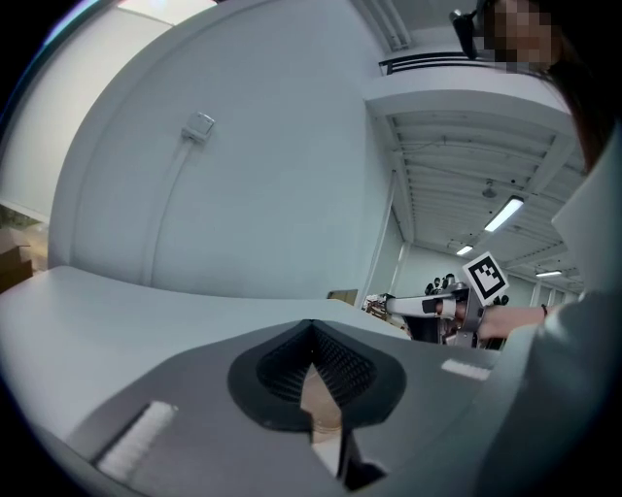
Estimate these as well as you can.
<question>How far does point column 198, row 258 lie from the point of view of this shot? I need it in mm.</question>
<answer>429 mm</answer>
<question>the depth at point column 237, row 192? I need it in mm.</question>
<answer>485 mm</answer>
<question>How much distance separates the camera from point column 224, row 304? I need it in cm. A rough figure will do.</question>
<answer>41 cm</answer>
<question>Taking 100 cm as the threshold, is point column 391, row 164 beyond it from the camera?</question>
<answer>yes</answer>
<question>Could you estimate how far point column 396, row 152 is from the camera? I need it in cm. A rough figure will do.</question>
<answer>145 cm</answer>
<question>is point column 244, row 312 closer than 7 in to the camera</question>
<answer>no</answer>
